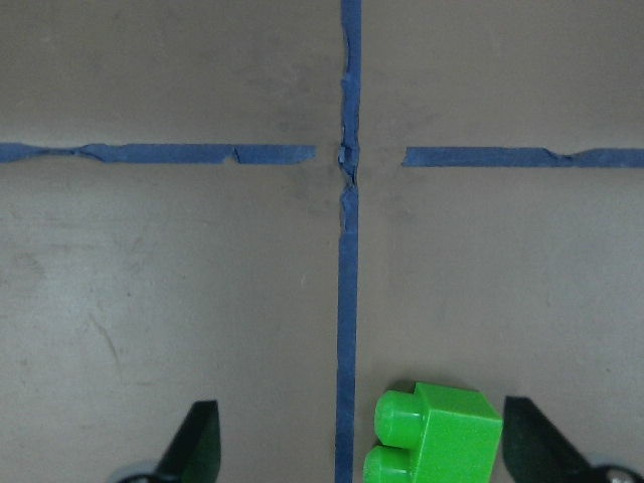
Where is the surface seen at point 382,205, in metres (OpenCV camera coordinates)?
(0.029, -0.017, 0.243)

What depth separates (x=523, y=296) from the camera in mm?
251

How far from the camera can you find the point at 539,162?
0.795ft

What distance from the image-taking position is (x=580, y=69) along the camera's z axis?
0.237 metres

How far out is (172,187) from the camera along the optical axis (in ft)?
0.787

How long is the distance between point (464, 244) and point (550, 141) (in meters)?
0.069

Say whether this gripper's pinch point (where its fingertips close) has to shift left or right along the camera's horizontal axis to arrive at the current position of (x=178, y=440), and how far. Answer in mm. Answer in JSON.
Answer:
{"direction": "left", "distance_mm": 50}

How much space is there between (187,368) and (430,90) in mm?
195

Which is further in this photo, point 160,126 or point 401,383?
point 401,383

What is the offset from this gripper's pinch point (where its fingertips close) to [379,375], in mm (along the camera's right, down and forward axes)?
(18, 15, 96)

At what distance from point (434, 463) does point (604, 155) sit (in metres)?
0.180

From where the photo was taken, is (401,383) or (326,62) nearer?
(326,62)

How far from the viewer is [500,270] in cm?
24.9

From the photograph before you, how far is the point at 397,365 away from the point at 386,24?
17.8cm

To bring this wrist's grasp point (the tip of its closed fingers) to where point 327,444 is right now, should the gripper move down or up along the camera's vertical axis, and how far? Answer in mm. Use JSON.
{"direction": "down", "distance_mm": 55}

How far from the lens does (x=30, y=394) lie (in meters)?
0.253

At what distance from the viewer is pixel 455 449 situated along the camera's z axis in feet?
0.741

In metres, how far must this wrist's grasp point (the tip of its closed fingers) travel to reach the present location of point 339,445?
0.115

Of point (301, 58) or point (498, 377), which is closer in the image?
point (301, 58)

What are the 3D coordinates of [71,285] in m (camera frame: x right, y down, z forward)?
(-0.135, 0.025, 0.245)

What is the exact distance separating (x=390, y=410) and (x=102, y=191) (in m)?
0.184

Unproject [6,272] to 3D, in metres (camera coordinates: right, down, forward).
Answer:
(-0.169, 0.018, 0.244)

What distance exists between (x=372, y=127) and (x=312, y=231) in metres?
0.062

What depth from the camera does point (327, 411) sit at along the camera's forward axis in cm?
25.7

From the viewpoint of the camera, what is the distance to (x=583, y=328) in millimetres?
254
